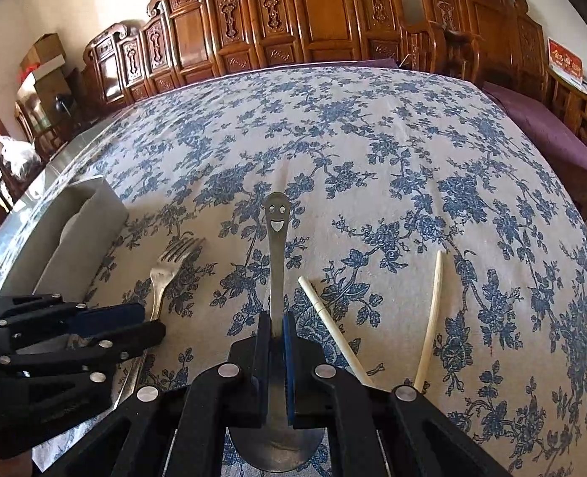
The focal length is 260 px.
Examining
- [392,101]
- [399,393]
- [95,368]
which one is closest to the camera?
[399,393]

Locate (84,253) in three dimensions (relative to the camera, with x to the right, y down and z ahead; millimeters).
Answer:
(-196, 10, 186)

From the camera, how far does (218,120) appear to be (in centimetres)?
37.4

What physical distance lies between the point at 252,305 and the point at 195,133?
1.022 feet

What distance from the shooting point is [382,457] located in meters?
0.041

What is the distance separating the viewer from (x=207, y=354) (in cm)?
14.2

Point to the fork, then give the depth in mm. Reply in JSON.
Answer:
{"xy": [168, 267], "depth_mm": 178}

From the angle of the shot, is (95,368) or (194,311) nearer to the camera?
(95,368)

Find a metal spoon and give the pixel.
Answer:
[276,229]

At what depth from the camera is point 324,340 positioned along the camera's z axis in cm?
14.0

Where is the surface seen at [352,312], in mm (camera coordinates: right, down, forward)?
(36, 44, 148)

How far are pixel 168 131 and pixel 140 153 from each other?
68 mm

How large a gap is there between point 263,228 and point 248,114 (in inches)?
9.83

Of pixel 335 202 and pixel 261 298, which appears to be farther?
pixel 335 202

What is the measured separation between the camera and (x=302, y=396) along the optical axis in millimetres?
68

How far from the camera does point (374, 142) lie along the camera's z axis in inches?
10.38

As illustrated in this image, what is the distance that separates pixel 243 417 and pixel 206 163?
0.276 metres

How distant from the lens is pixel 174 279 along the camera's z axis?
0.602ft

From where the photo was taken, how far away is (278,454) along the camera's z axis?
7.5cm
